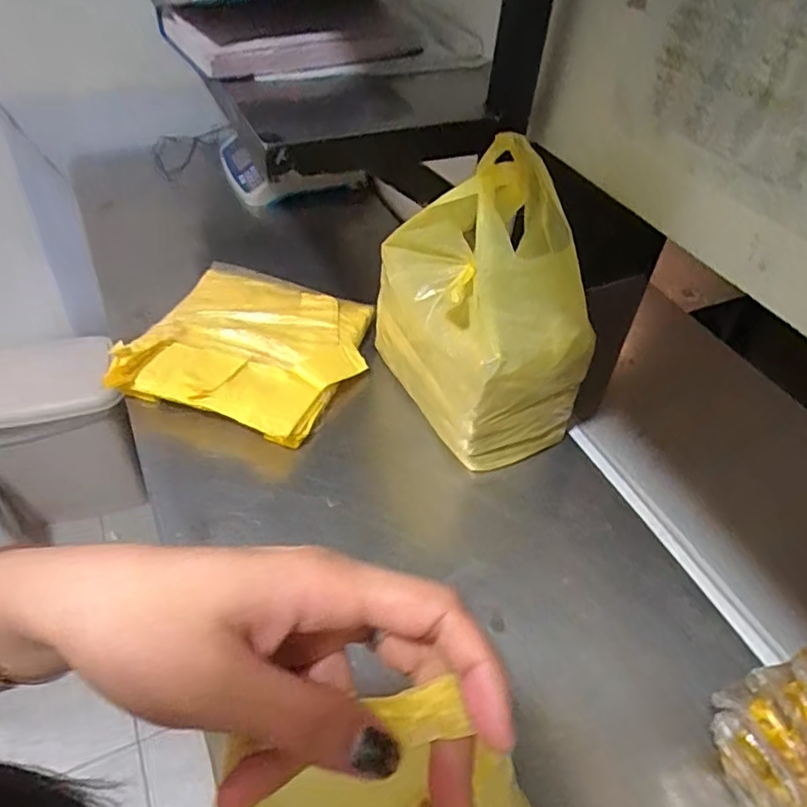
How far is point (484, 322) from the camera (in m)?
0.592
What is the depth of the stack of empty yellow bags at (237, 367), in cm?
78.7
